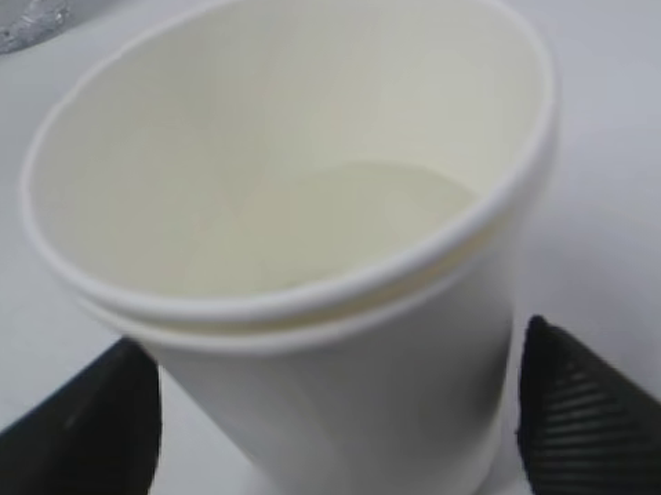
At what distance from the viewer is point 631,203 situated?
0.18 m

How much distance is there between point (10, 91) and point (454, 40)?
0.816 ft

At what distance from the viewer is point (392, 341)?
0.08 m

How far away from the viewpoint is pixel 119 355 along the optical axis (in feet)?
0.35

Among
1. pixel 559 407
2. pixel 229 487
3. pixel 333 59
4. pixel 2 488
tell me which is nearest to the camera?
pixel 2 488

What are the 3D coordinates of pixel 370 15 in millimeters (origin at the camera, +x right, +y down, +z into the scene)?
(7, -41, 120)

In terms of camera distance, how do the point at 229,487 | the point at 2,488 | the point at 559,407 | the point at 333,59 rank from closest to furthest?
the point at 2,488, the point at 559,407, the point at 333,59, the point at 229,487

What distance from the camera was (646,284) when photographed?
163 mm

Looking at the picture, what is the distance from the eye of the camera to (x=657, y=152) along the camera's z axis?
0.641ft

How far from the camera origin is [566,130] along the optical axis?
21.0cm

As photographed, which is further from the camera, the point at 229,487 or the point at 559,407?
the point at 229,487

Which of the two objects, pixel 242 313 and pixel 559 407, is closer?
pixel 242 313

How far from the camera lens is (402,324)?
81mm

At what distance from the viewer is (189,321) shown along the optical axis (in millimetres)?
76

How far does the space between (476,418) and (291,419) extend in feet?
0.12

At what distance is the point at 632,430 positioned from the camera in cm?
8.5

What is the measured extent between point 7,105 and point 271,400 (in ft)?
0.84

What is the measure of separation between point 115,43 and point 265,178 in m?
0.21

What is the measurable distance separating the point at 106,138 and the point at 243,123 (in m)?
0.03

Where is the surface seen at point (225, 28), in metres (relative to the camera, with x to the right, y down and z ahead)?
(-0.018, -0.039, 0.119)

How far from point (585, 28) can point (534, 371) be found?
18.4 centimetres

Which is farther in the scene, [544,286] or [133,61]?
[544,286]

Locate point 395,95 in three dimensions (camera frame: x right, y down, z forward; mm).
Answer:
(12, -29, 127)
